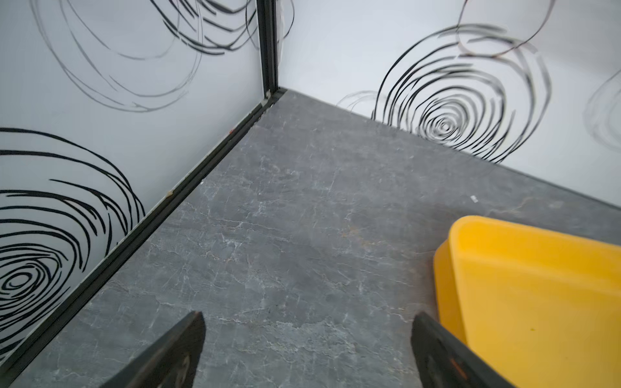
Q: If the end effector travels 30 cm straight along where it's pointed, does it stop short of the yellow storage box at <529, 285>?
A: no
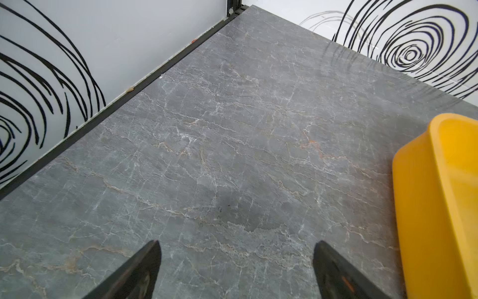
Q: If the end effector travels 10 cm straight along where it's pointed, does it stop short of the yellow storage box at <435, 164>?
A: no
